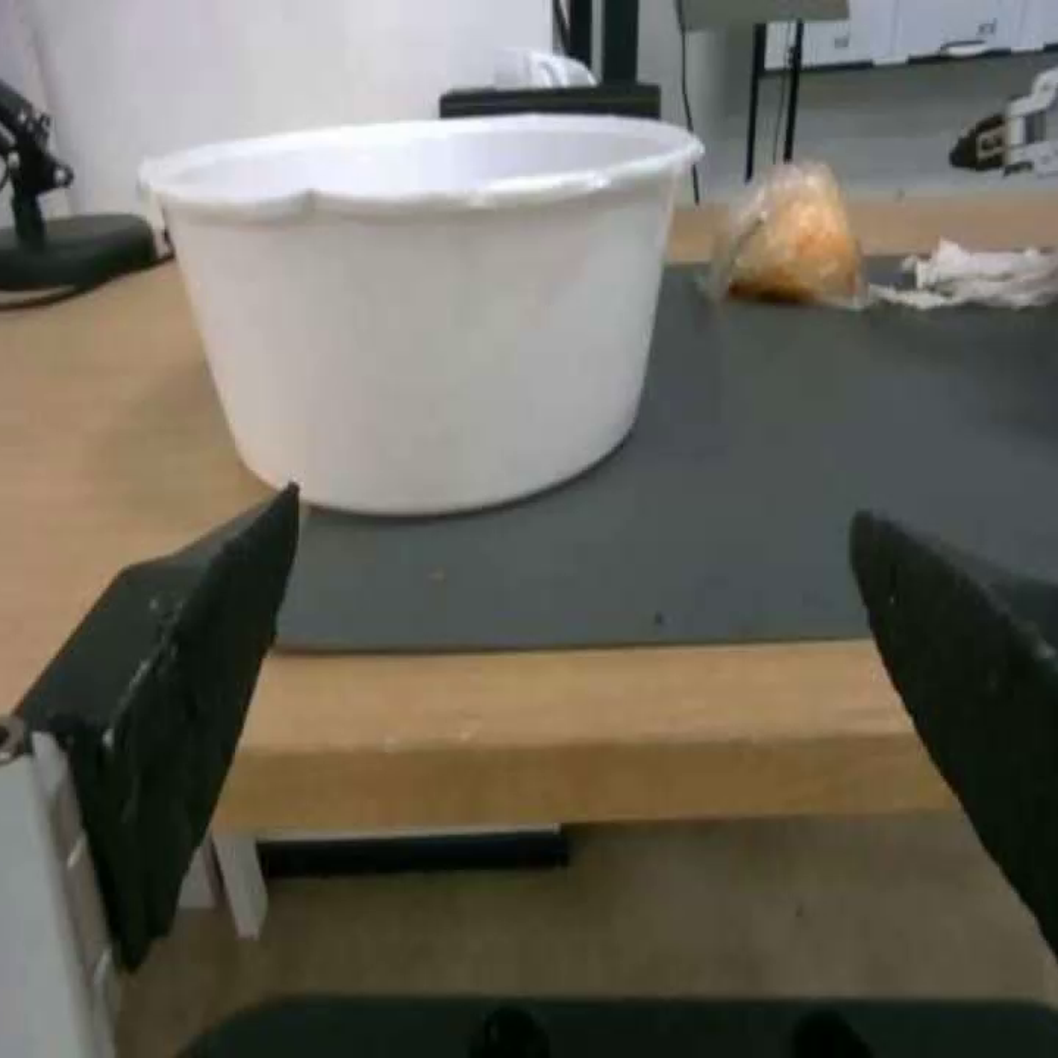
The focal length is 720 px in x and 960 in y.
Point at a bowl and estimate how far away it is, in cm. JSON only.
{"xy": [429, 307], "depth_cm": 23.1}
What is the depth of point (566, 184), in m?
0.223
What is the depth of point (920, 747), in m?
0.197
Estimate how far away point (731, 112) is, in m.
2.704
